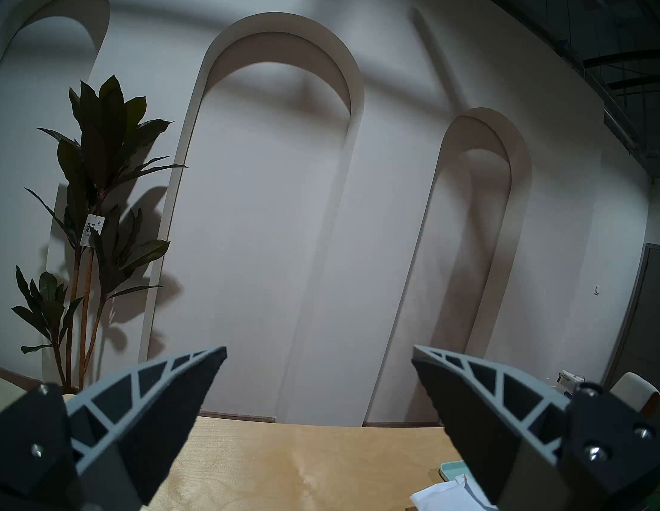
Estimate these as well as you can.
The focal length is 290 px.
**Distance from camera: which is greater, the spot at [454, 197] or the spot at [412, 133]?**
the spot at [454, 197]

**camera to the spot at [40, 217] distance pls
In cm, please.**
114 cm

**Find the depth of the spot at [355, 49]. In cm, please.**
140 cm

**Depth difference? the spot at [308, 326] vs. the spot at [366, 441]. In cm, please.**
96 cm

**camera to the spot at [349, 66] distance pls
In cm, please.**
147 cm

